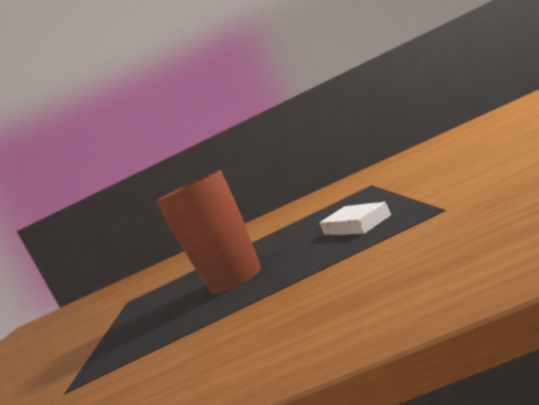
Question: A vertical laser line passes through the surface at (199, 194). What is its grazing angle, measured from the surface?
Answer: 1°.

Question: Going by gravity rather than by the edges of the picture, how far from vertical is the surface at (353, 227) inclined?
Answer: 0°.

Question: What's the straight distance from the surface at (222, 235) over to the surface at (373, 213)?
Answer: 16.1 cm.

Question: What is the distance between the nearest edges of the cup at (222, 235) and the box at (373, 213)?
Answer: 8.1 cm.

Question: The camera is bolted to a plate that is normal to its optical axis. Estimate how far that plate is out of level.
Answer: 82°.

